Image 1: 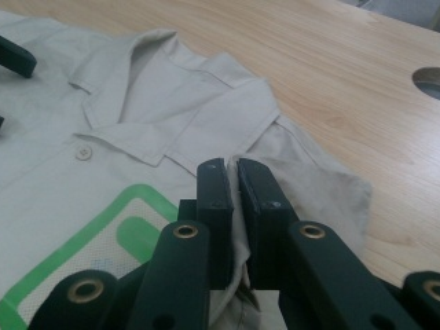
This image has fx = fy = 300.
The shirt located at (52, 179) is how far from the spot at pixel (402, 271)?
21.0 cm
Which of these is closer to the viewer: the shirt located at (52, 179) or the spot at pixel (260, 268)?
the spot at pixel (260, 268)
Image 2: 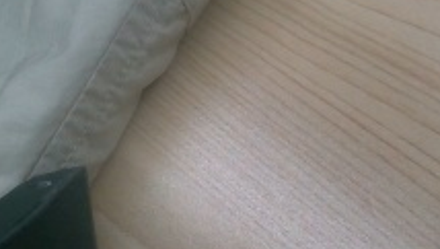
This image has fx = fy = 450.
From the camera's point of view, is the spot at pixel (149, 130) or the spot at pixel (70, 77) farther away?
the spot at pixel (149, 130)
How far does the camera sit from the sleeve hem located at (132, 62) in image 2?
9.9 cm
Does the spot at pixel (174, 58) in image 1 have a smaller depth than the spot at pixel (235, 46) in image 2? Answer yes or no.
no
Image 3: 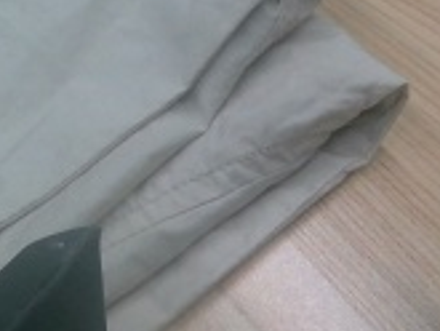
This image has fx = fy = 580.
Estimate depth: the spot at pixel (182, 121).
13.0 cm
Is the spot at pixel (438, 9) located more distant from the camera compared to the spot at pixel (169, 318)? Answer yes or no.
yes
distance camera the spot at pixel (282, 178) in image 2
10.3 cm
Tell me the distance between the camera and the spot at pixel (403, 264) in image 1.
16.4 cm
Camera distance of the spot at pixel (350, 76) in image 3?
12.6 cm
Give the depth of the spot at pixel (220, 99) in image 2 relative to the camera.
11.7 cm
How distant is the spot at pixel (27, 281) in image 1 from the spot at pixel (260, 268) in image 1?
13.7 cm
